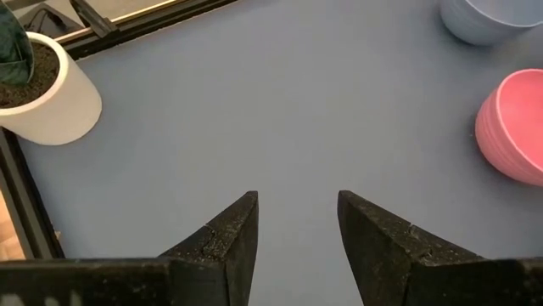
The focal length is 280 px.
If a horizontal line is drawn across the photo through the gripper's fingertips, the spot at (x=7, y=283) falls below it.
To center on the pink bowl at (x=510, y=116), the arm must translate right.
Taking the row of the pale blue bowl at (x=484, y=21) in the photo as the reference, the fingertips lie below it.
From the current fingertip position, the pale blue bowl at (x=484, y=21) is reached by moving 11.0 in right, 3.9 in up and 12.7 in forward.
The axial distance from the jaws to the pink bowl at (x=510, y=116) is 11.3 in.
